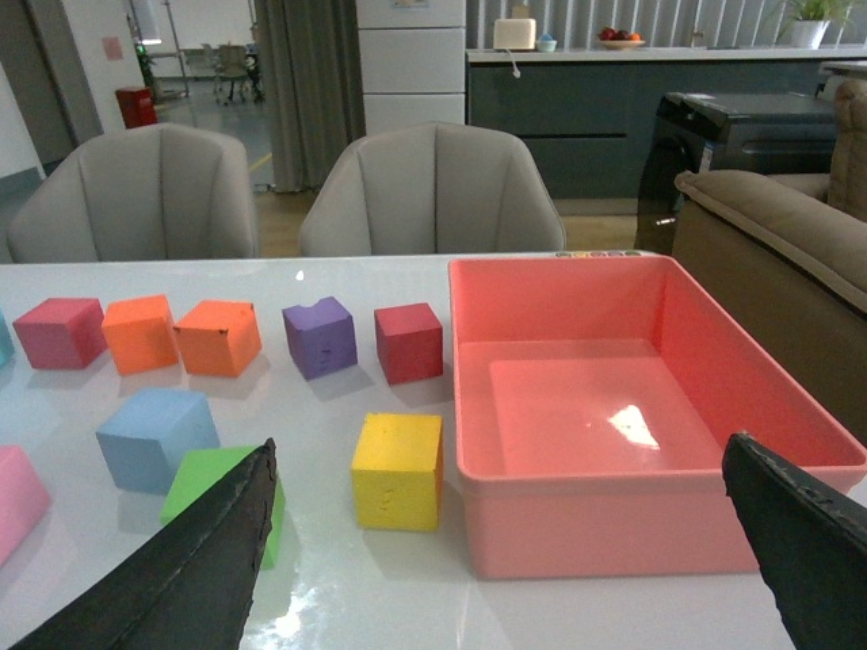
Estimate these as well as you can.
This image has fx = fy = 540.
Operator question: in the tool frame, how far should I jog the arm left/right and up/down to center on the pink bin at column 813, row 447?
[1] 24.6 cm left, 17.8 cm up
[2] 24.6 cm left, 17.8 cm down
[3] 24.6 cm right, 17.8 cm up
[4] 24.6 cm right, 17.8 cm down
[4]
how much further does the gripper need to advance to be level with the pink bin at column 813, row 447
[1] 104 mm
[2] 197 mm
[2]
